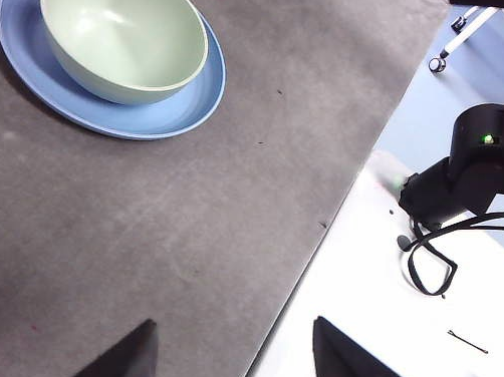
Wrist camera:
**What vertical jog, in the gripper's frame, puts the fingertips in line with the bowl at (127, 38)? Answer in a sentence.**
Jog 8.3 centimeters up.

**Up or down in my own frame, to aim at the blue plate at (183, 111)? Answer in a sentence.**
The gripper should go up.

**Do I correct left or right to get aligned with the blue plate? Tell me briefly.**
Easy: left.

